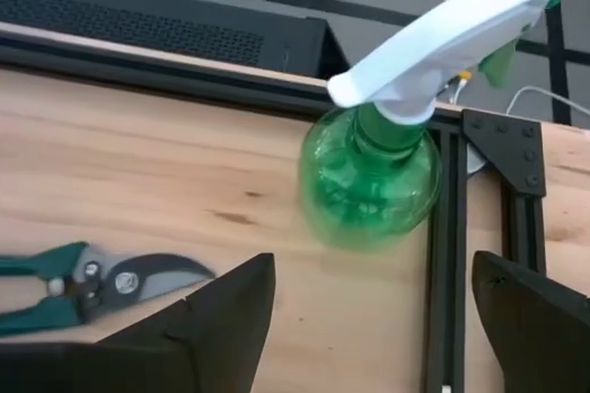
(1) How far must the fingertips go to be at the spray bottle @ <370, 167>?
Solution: 0.091 m away.
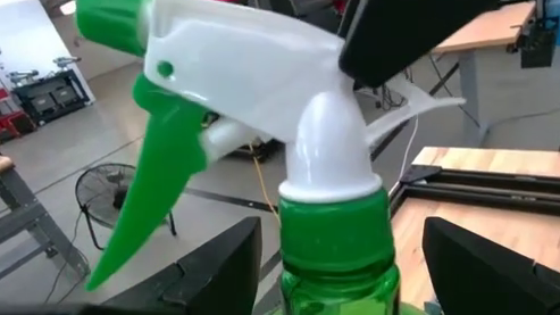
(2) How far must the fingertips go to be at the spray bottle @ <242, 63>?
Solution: 0.058 m away.
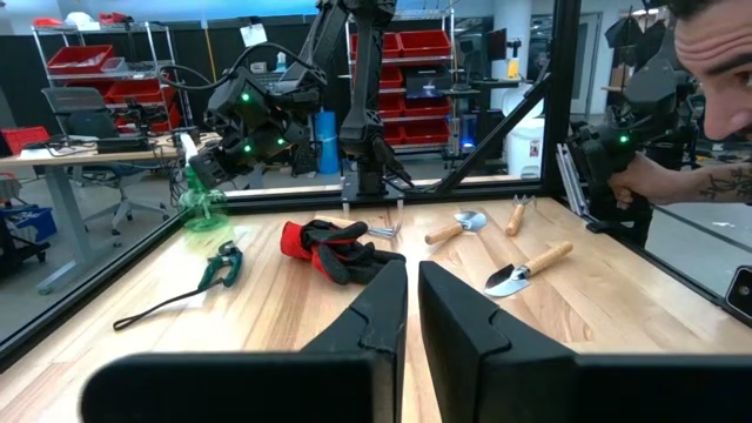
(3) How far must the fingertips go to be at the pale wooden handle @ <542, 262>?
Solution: 0.424 m away.
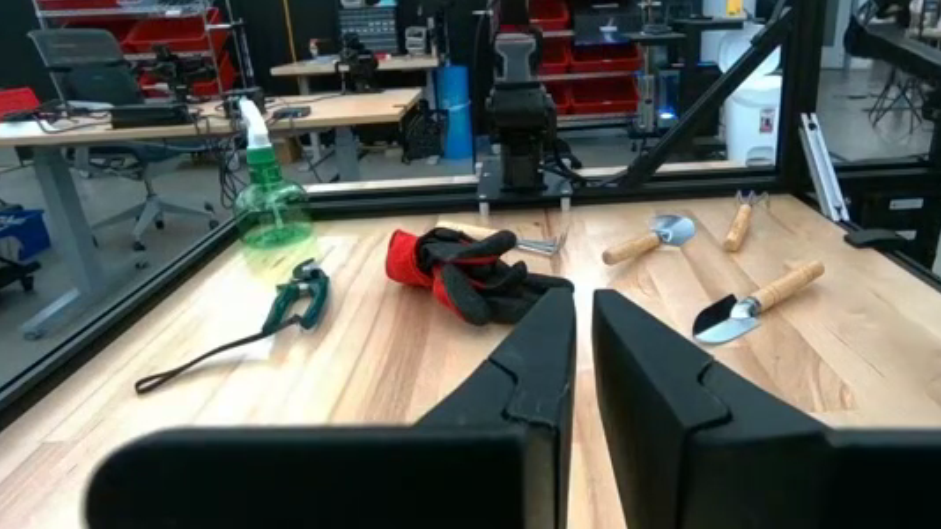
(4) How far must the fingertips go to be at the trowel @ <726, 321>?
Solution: 0.379 m away.
